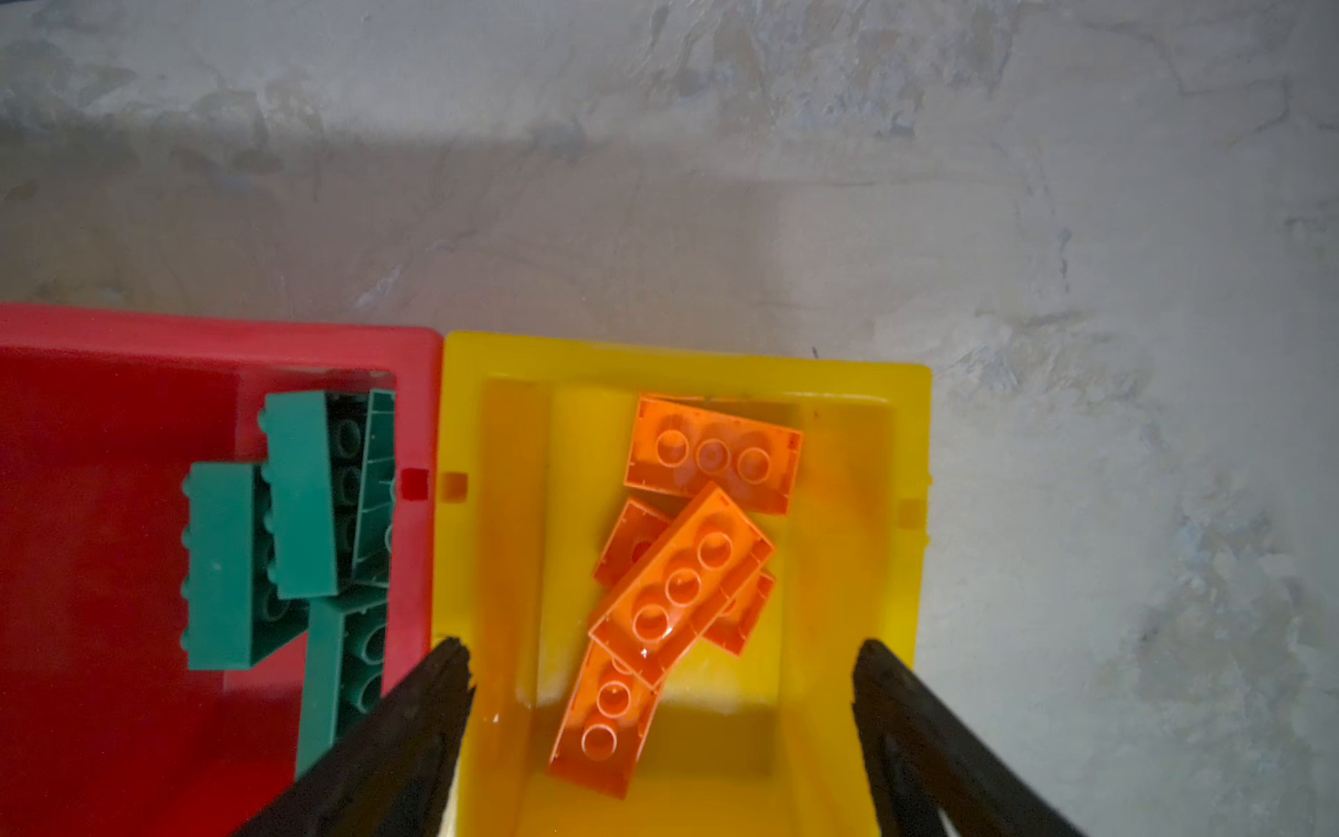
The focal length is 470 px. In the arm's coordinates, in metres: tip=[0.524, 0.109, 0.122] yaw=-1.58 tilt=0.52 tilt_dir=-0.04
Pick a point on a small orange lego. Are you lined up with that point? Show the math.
Small orange lego: pixel (611, 707)
Spot straight below the gripper: (652, 579)
Gap right in the picture ≈ -0.016 m
Gap up in the picture ≈ -0.049 m
Picture right, in the arm's axes = (cos(yaw), sin(yaw)) = (cos(-1.58), sin(-1.58)) = (-0.009, -1.000)
Picture up, in the arm's axes = (-sin(yaw), cos(yaw)) = (1.000, -0.009)
Move = gap right · picture right + gap up · picture up = -0.016 · (-0.009, -1.000) + (-0.049) · (1.000, -0.009) = (-0.049, 0.016) m
Goal = tip + move = (0.524, 0.109) + (-0.049, 0.016) = (0.475, 0.125) m
Distance to move = √((-0.049)² + 0.016²) = 0.052 m
Lined up (within 0.02 m)? 0.052 ≥ 0.02, so no
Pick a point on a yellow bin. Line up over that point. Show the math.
Yellow bin: pixel (750, 757)
Spot straight below the gripper: (652, 579)
Gap right in the picture ≈ 0.041 m
Gap up in the picture ≈ -0.077 m
Picture right, in the arm's axes = (cos(yaw), sin(yaw)) = (cos(-1.58), sin(-1.58)) = (-0.009, -1.000)
Picture up, in the arm's axes = (-sin(yaw), cos(yaw)) = (1.000, -0.009)
Move = gap right · picture right + gap up · picture up = 0.041 · (-0.009, -1.000) + (-0.077) · (1.000, -0.009) = (-0.077, -0.040) m
Goal = tip + move = (0.524, 0.109) + (-0.077, -0.040) = (0.447, 0.069) m
Distance to move = √((-0.077)² + (-0.040)²) = 0.087 m
Lined up before moving (within 0.02 m)? 0.087 ≥ 0.02, so no
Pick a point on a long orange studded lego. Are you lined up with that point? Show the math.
Long orange studded lego: pixel (694, 446)
Spot straight below the gripper: (652, 579)
Gap right in the picture ≈ 0.017 m
Gap up in the picture ≈ 0.042 m
Picture right, in the arm's axes = (cos(yaw), sin(yaw)) = (cos(-1.58), sin(-1.58)) = (-0.009, -1.000)
Picture up, in the arm's axes = (-sin(yaw), cos(yaw)) = (1.000, -0.009)
Move = gap right · picture right + gap up · picture up = 0.017 · (-0.009, -1.000) + 0.042 · (1.000, -0.009) = (0.042, -0.017) m
Goal = tip + move = (0.524, 0.109) + (0.042, -0.017) = (0.566, 0.092) m
Distance to move = √(0.042² + (-0.017)²) = 0.045 m
Lined up (within 0.02 m)? 0.045 ≥ 0.02, so no
